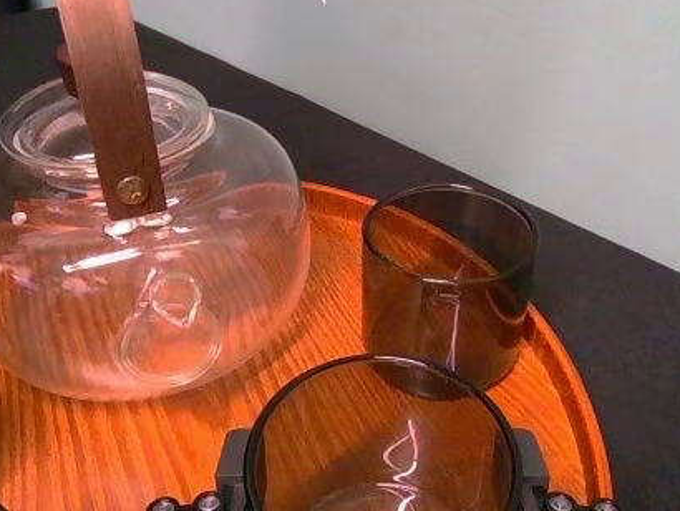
> What distance is there between point x=493, y=103 and point x=208, y=344? Answer in cm.
Roughly 24.0 centimetres.
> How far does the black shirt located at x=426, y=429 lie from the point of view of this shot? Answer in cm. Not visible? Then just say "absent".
absent
> The tray located at x=5, y=432 is how far from the camera? Answer in cm. Not visible? Then just say "absent".
Roughly 24.7 centimetres.
